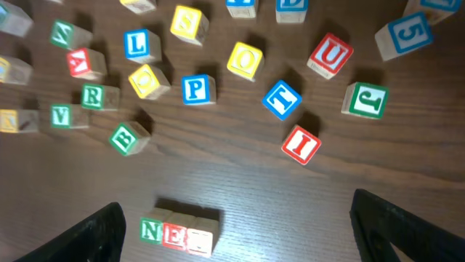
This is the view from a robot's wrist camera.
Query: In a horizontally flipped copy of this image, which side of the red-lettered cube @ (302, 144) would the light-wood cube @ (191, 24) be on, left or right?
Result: Right
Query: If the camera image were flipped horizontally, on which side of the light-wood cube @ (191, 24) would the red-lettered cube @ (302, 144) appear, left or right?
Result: Left
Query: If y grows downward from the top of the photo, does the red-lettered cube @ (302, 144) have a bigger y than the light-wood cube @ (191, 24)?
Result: Yes
